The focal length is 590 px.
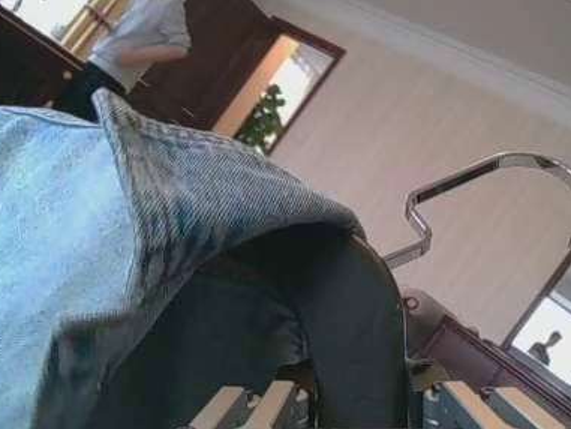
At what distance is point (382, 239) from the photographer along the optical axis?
12.842 ft

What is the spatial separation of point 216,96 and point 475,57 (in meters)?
2.153

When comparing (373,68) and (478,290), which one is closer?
(478,290)

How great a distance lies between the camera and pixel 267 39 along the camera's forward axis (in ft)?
16.644

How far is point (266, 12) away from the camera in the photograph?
5.168 m

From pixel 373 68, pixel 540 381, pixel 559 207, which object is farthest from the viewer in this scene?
pixel 373 68

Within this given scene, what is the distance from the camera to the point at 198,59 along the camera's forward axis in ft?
15.850

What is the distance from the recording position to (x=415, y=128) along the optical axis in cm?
411.9

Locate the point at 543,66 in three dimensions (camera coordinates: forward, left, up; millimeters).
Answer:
(3581, -1609, 924)

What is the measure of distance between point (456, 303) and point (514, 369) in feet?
2.510

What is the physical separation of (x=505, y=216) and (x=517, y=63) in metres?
1.028

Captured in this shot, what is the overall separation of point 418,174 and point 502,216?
0.646 meters

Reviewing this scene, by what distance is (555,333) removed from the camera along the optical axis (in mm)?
3192

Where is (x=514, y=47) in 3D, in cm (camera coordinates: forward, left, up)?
(361.2, -143.6, 104.8)

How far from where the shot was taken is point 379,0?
4391 mm

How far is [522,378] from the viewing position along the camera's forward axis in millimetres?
2776

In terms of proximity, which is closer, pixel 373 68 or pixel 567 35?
pixel 567 35

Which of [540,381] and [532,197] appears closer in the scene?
[540,381]

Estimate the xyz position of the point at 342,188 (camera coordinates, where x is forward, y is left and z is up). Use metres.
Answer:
(4.239, -0.416, 0.188)

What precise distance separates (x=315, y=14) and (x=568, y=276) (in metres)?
2.970

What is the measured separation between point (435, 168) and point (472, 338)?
4.391 feet

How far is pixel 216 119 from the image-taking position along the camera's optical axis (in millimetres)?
5104

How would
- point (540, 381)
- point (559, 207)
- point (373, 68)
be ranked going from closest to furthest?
point (540, 381), point (559, 207), point (373, 68)
